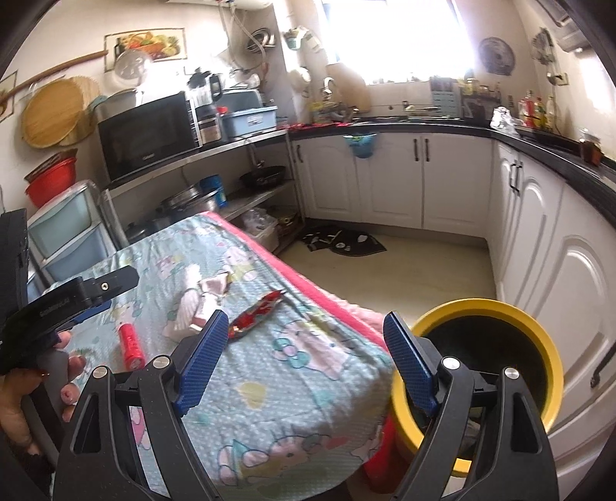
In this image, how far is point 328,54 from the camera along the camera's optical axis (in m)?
1.42

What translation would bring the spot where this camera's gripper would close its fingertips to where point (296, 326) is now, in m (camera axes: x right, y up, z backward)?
(-0.013, -0.054, -0.152)

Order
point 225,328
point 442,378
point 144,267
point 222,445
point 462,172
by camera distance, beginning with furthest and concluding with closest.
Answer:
point 462,172 > point 144,267 > point 222,445 > point 225,328 > point 442,378

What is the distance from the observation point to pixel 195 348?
0.08 metres

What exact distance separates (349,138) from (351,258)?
68.1 centimetres

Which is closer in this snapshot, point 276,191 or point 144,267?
point 144,267

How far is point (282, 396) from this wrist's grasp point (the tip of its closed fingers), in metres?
0.13

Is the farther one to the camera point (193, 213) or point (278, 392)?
point (193, 213)

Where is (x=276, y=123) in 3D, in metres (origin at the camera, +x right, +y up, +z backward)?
(-0.197, 0.870, -1.404)

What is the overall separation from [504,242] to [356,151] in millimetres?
899

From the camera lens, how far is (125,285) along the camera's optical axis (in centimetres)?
14.0

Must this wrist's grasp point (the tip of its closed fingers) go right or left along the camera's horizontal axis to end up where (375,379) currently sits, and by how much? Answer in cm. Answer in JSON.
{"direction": "right", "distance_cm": 6.7}

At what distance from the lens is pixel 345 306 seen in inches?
12.27

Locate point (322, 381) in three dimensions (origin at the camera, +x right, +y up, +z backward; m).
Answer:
(0.017, -0.128, -0.211)

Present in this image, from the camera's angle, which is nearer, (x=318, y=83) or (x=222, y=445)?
(x=222, y=445)

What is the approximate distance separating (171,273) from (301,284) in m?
0.28

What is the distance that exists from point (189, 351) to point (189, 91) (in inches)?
51.23

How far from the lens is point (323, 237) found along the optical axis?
1.60m

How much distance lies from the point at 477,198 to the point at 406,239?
1.768ft

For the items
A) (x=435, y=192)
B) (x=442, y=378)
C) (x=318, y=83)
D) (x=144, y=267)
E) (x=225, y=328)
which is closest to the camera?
(x=442, y=378)

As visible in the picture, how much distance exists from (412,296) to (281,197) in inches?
44.21

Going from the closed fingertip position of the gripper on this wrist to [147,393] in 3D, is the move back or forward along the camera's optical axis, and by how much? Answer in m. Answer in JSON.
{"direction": "back", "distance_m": 0.078}

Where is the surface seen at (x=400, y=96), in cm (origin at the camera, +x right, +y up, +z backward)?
(70.6, 116.8, -137.0)

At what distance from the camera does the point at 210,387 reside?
8.59 inches

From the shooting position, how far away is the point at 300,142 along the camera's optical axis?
4.704ft

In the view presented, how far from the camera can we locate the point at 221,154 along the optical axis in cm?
145.4

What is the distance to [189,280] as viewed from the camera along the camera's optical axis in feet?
1.13
